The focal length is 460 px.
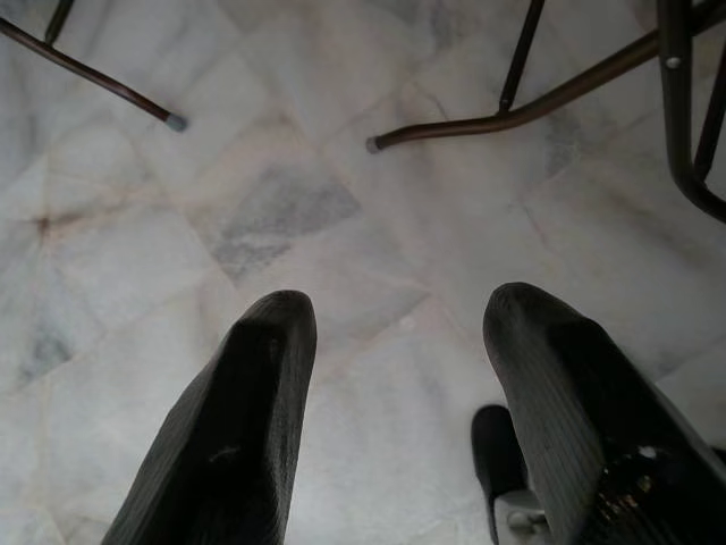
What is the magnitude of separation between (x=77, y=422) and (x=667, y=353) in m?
0.942

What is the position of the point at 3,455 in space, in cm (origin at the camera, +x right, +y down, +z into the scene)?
(-62.2, 31.4, 78.7)

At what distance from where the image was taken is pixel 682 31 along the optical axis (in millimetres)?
332

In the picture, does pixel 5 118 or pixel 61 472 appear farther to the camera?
pixel 5 118

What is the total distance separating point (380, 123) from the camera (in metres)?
0.806

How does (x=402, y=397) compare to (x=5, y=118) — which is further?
(x=5, y=118)

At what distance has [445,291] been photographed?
2.311ft

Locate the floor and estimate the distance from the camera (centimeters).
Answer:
[284,215], 78.2 centimeters

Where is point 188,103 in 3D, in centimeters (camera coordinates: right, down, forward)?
(-33.4, -32.2, 86.3)

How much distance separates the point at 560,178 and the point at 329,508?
2.044ft

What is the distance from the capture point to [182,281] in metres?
0.791

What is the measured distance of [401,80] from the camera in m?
0.826

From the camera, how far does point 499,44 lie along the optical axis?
82.1 centimetres

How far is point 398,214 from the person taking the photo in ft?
2.451

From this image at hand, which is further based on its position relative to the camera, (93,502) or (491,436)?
(93,502)

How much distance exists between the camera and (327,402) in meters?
0.702

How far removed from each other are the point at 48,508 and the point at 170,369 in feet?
0.998

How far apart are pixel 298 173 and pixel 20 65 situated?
0.657 meters
